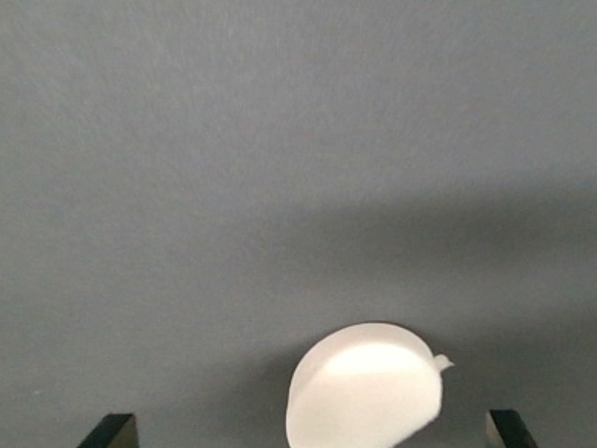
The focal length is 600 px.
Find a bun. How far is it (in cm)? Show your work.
Pixel: (363, 399)
Endpoints: (287, 443), (426, 346)
Size in pixels = √((426 − 287)² + (443 − 346)²) = 169 px
Physical size ≈ 6.7 cm
Distance = focal length × physical size ÷ size in pixels = 600 × 6.7 ÷ 169 = 23.8 cm
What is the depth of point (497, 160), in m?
0.24
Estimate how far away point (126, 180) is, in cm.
23.6
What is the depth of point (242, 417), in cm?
25.3
